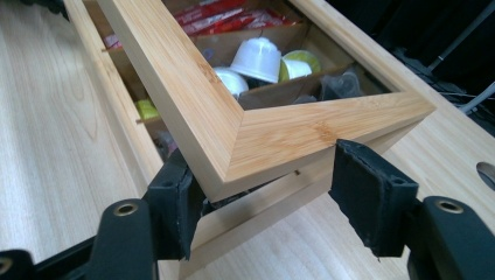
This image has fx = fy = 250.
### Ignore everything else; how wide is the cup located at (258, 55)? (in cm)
4.0 cm

